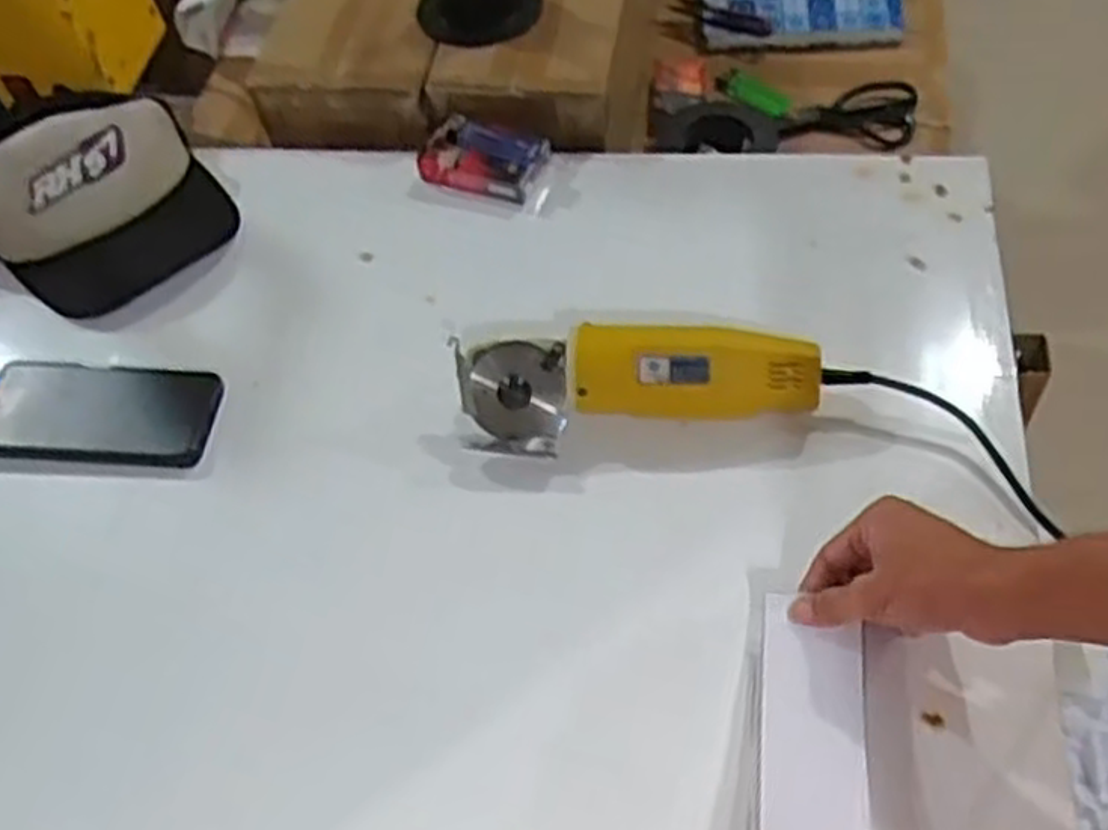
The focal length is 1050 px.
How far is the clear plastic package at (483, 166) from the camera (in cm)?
87.5
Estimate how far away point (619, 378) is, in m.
0.70
